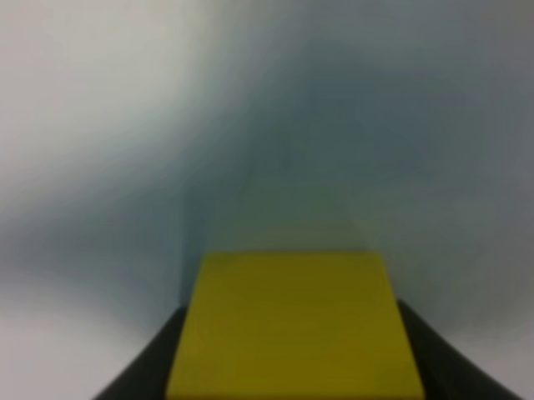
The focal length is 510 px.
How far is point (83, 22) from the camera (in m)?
0.095
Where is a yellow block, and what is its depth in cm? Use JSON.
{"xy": [292, 326], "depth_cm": 9.2}
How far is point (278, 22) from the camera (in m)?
0.096
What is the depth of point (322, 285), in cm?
10.2
